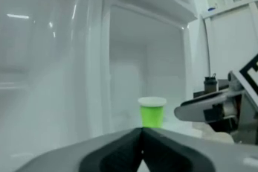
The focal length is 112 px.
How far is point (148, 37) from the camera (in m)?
0.368
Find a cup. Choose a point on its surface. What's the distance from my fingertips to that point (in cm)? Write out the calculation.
Where the fingertips would meet: at (144, 124), depth ~ 11.0 cm
Cup: at (152, 112), depth ~ 25.7 cm
Ahead = object depth - fingertip depth = 25.7 - 11.0 = 14.7 cm
Right of the fingertips ~ 3.1 cm
Down from the fingertips ~ 4.0 cm
Total distance = sqrt(ahead**2 + right**2 + down**2) = sqrt(14.7**2 + 3.1**2 + 4.0**2) = 15.5 cm
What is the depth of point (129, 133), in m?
0.095
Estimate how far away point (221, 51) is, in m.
0.823
